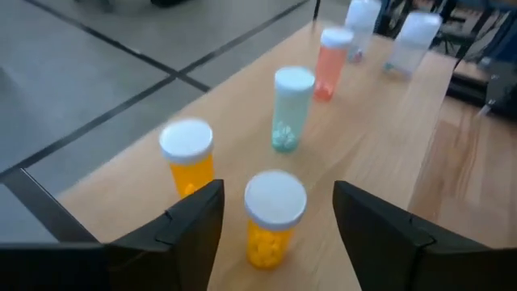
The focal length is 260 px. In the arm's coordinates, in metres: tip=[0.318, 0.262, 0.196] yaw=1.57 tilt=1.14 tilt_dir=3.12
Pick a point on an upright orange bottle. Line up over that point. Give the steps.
Upright orange bottle: pixel (271, 217)
Where the gripper would land: (283, 197)
Error right in the image ≈ -0.005 m
Error up in the image ≈ -0.009 m
Image right, in the arm's axes = (cos(yaw), sin(yaw)) = (cos(1.57), sin(1.57)) = (0.001, 1.000)
Image up, in the arm's axes = (-sin(yaw), cos(yaw)) = (-1.000, 0.001)
Move = error right × image right + error up × image up = -0.005 × (0.001, 1.000) + (-0.009) × (-1.000, 0.001) = (0.009, -0.005) m
Goal = tip + move = (0.318, 0.262) + (0.009, -0.005) = (0.327, 0.257) m
Distance to move = √(0.009² + (-0.005)²) = 0.010 m
Already lined up (within 0.02 m)? 0.010 < 0.02, so yes
